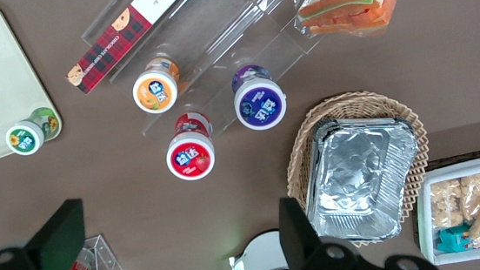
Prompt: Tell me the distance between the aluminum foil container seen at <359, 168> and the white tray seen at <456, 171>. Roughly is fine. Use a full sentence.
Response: From the aluminum foil container seen at <359, 168> to the white tray seen at <456, 171> it is 18 centimeters.

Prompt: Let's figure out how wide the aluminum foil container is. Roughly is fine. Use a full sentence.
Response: In reality, the aluminum foil container is 16 centimeters wide.

